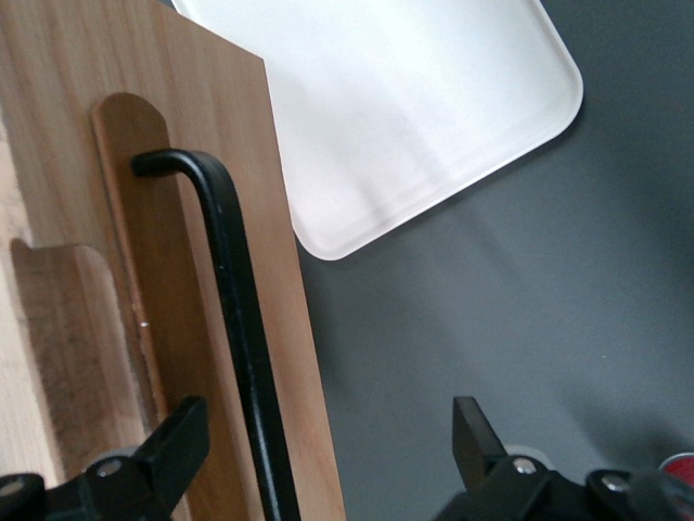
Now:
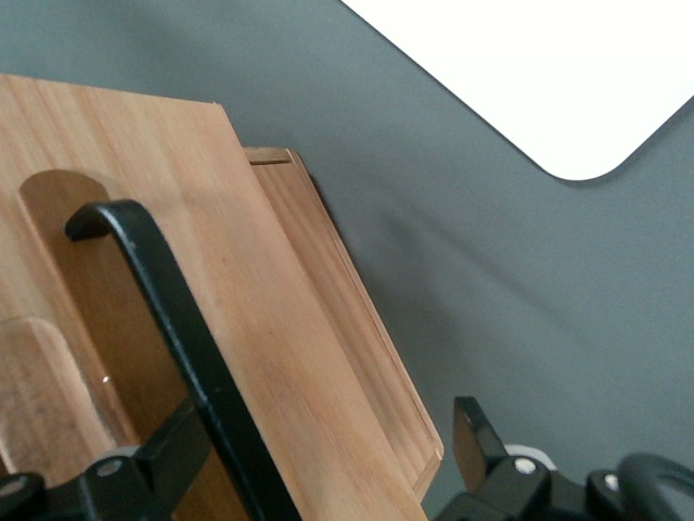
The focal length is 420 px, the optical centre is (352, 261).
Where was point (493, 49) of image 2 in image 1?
[292, 138]
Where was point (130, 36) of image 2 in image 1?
out of view
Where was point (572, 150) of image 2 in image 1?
[322, 233]
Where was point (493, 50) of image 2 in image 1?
[292, 139]
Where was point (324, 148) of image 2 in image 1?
hidden
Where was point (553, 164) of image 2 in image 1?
[309, 238]
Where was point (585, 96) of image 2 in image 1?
[338, 199]
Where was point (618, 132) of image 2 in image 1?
[351, 233]
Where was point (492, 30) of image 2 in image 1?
[294, 124]
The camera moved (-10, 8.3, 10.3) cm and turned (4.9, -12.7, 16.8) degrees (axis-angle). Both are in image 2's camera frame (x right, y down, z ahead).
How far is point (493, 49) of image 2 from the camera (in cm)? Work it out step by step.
Match in image 1: (292, 138)
Lens distortion: small
With the camera's turn undone = (292, 138) rotated by (-4.9, 12.7, -16.8) degrees = (358, 186)
Parallax in y = 186 - 49 = 137 px
Pixels from centre = 186 - 261 = -75 px
Depth = (focal length · move down - pixels from centre · move ahead) / parallax = (420 · 8.3 - (-75) · 10.3) / 137 = (3486 - (-772.5)) / 137 = 4258.5 / 137 = 31.1 cm
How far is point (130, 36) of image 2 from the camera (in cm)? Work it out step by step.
Match in image 1: out of view, so can't triangulate
Estimated depth ≈ 48.6 cm
